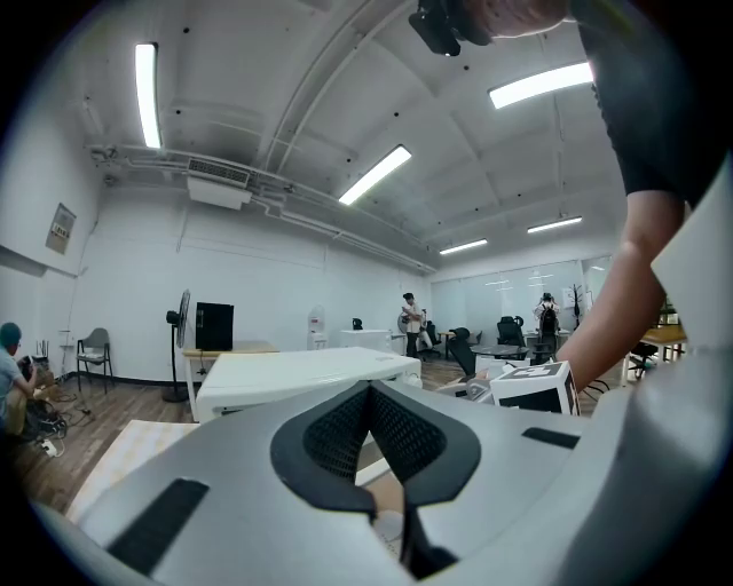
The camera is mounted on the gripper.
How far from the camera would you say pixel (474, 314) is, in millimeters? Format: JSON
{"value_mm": 4374}
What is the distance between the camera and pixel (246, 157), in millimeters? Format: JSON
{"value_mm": 1937}
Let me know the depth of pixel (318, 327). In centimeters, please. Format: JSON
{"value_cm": 306.8}
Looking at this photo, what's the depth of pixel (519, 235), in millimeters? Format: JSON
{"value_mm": 3728}
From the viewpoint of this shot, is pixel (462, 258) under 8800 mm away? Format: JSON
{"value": true}
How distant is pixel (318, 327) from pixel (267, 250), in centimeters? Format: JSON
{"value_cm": 169.4}
